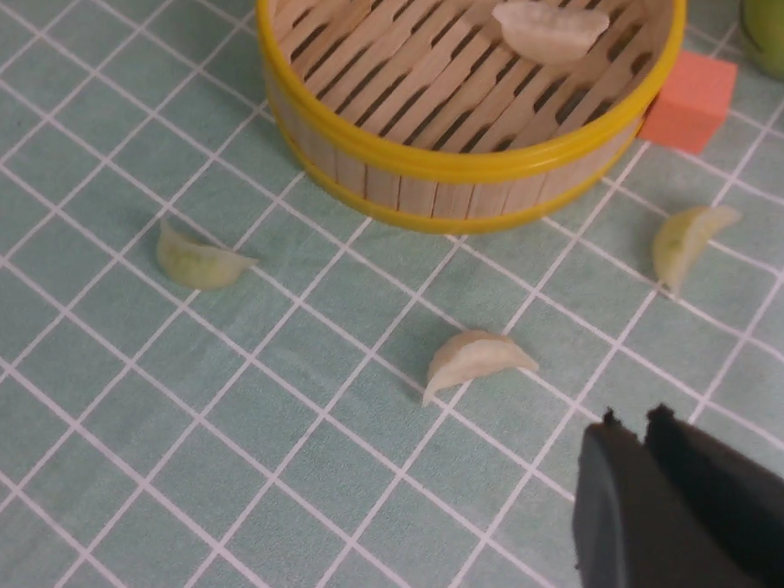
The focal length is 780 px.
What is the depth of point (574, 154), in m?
0.378
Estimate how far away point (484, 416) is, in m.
0.391
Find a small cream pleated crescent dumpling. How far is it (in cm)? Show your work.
Pixel: (549, 33)
Edges: (501, 28), (596, 41)
Span in pixels = √((596 − 501)² + (41 − 28)²) = 96 px
Physical span ≈ 5.0 cm
Distance from the camera = focal length × physical span / span in pixels = 780 × 5.0 / 96 = 40.6 cm
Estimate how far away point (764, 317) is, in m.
0.403
